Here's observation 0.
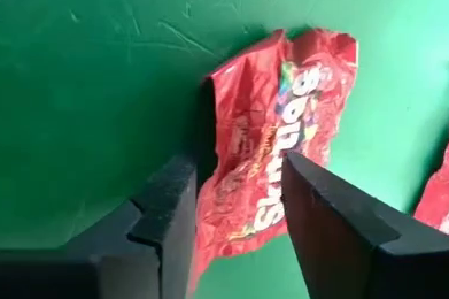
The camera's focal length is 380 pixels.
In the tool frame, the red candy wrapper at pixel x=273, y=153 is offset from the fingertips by 0.8cm right, 0.6cm up and 0.1cm forward.
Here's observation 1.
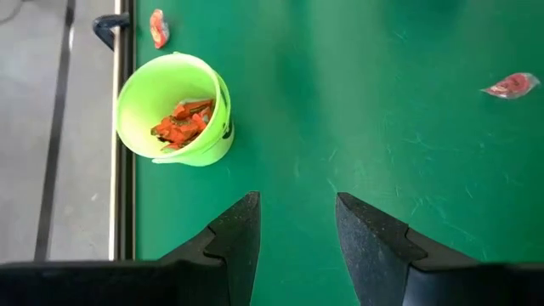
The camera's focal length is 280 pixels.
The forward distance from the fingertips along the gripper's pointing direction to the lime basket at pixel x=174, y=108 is 34.3cm.
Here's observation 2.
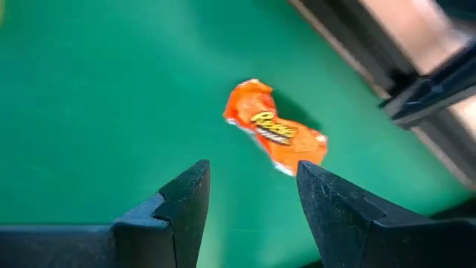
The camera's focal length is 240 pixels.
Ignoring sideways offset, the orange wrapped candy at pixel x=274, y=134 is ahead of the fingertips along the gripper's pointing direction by 4.9cm.
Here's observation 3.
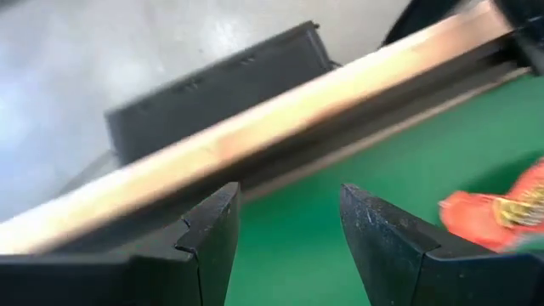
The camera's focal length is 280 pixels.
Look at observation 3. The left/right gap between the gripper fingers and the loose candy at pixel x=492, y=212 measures 9.9cm right.
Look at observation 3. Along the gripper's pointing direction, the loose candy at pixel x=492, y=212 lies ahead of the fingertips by 1.9cm.
